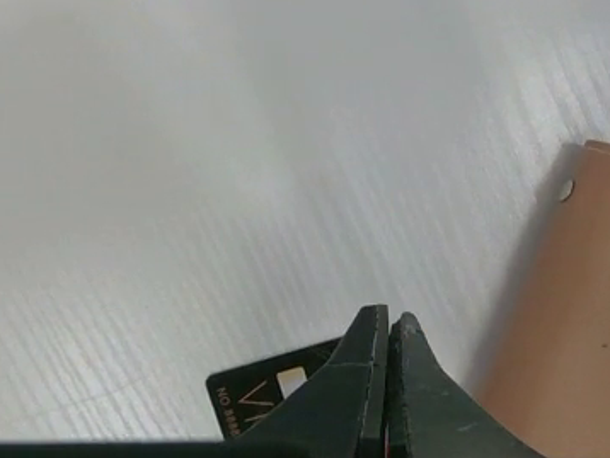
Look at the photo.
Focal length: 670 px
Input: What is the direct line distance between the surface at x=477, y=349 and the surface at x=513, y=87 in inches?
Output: 3.1 inches
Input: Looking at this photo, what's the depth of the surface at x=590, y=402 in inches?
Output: 7.3 inches
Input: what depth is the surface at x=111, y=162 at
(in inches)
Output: 8.0 inches
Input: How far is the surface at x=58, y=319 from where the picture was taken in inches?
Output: 8.2 inches
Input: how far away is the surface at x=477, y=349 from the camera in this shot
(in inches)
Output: 7.9 inches
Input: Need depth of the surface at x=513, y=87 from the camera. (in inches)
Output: 7.5 inches
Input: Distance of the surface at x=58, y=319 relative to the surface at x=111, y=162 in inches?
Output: 2.0 inches
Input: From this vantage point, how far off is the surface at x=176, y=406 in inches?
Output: 8.2 inches
